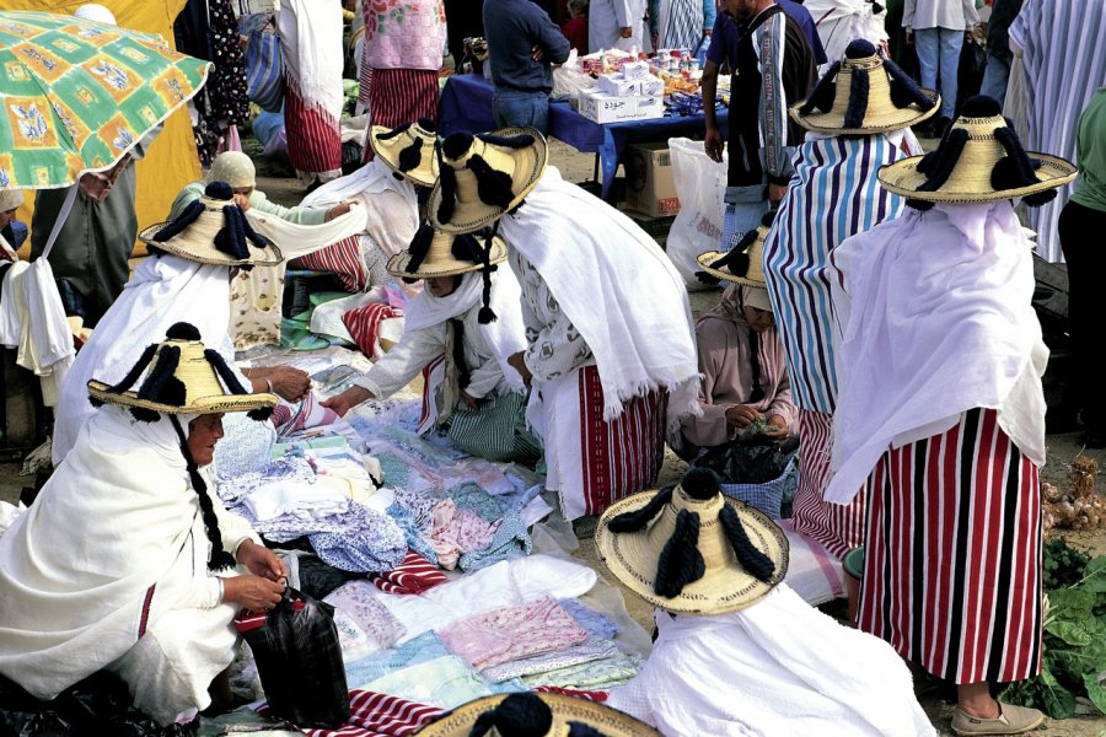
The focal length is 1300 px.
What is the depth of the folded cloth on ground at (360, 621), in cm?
458.6
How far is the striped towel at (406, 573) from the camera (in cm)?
488.3
